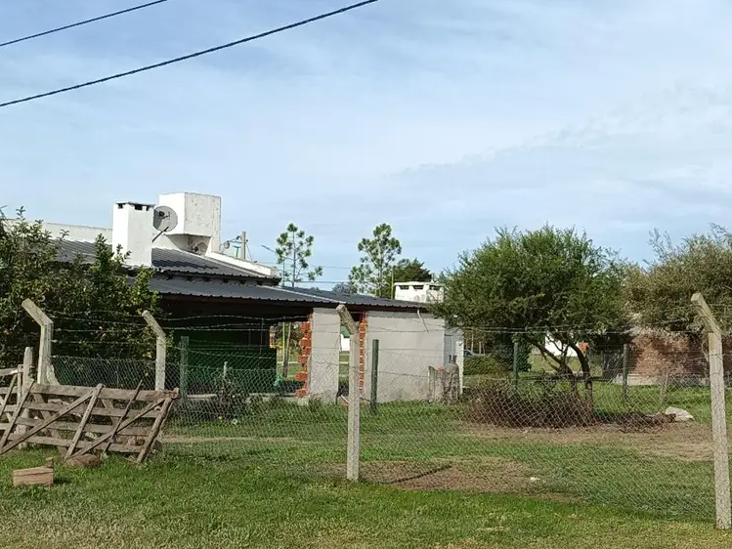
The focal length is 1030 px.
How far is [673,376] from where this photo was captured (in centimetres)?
3032

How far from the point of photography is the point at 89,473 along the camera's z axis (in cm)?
1119

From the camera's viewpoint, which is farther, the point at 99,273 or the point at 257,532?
the point at 99,273

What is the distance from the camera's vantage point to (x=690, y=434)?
59.5 feet

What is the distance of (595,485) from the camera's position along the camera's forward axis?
1116 cm

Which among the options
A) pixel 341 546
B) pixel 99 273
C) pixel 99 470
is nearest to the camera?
pixel 341 546

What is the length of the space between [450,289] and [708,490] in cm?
1269

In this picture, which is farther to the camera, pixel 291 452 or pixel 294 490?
pixel 291 452

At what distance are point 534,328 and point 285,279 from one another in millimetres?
49603

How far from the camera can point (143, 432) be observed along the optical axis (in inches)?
478

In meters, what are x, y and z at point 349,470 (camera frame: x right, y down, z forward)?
(-0.17, 2.04, 10.76)

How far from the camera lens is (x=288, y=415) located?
65.0ft

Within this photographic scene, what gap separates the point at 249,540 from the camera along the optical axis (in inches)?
311

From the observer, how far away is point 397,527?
27.5 ft

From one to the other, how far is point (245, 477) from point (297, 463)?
1653 mm

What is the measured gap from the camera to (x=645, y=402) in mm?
24718

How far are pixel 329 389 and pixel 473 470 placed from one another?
12488mm

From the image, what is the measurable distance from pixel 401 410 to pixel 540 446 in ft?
23.1

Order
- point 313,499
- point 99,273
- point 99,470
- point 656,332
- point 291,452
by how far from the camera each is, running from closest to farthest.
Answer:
point 313,499
point 99,470
point 291,452
point 99,273
point 656,332

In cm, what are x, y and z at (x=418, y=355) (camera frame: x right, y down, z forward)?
(138, 211, 2706)

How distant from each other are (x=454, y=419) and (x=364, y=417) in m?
1.79

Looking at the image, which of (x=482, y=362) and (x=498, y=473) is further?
(x=482, y=362)

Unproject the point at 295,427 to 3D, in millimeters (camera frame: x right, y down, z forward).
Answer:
(-1231, 2675, 18035)
